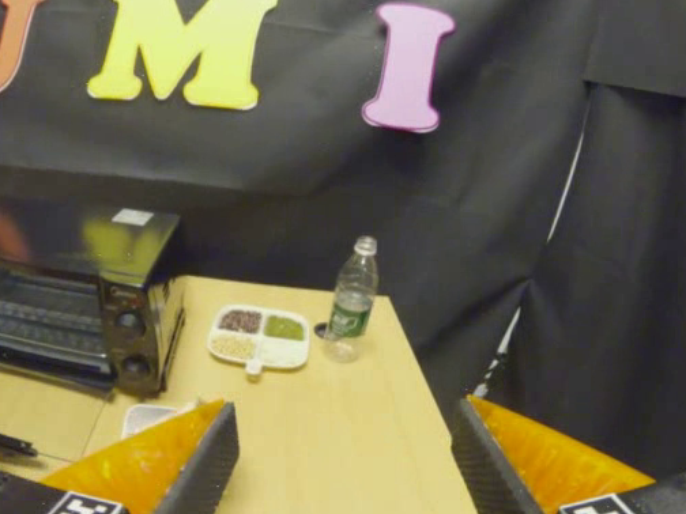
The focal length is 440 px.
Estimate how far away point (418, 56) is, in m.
0.785
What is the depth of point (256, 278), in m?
0.929
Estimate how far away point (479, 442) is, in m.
0.112
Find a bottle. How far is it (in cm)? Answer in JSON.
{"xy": [357, 280], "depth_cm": 63.7}
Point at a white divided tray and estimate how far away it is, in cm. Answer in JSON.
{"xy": [253, 348], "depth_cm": 64.4}
